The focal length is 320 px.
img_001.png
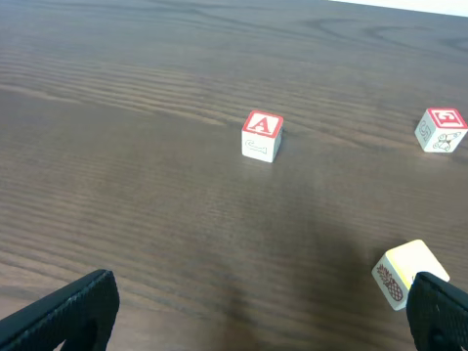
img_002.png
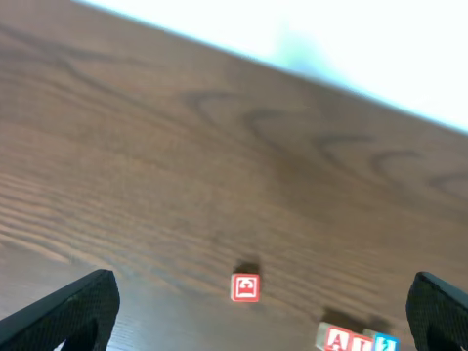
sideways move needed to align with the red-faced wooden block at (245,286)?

left by 1.7 cm

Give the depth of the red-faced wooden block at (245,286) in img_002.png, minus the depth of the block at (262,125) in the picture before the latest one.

10.4 cm

